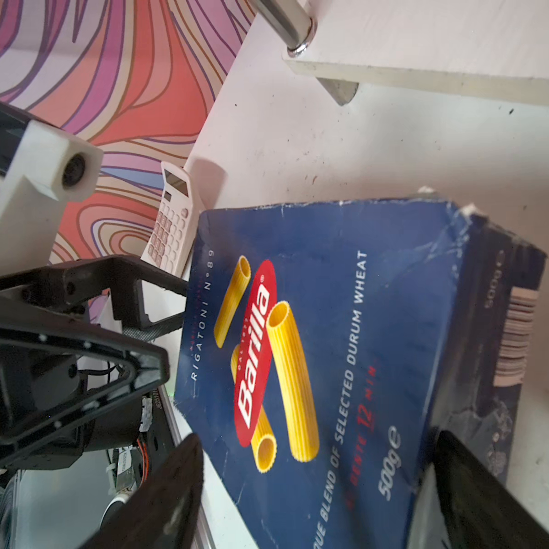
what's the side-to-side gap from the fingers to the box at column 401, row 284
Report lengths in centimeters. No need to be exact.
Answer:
right 3 centimeters
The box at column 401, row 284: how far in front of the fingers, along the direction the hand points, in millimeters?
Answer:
15 millimeters
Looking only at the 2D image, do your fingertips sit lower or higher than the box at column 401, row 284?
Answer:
lower
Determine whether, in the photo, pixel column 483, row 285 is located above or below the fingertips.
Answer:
above
